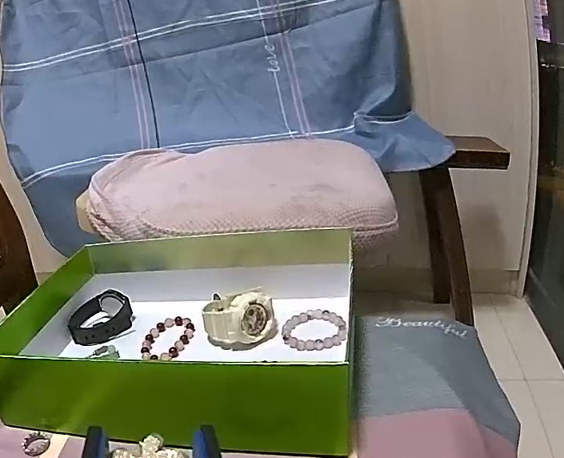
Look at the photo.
Of the surface at (x=134, y=6) and the surface at (x=240, y=271), which has the smaller depth? Answer: the surface at (x=240, y=271)
Need depth of the surface at (x=409, y=174) from the camera. Answer: 1191 mm
What's the camera depth reading for the surface at (x=484, y=198)? Answer: 1198 mm
What is the direct line distance between the surface at (x=112, y=39) and the surface at (x=182, y=143)? Answer: 315 mm
the camera and the surface at (x=182, y=143) less than 500 mm apart? Answer: no
Can you tell how far the surface at (x=62, y=407) is from the camera? Answer: 306 mm
Would you say the surface at (x=112, y=39) lies more than 1500 mm from where the camera is? Answer: no
Distance between the surface at (x=409, y=174) and the surface at (x=134, y=6) please Answer: 755 mm
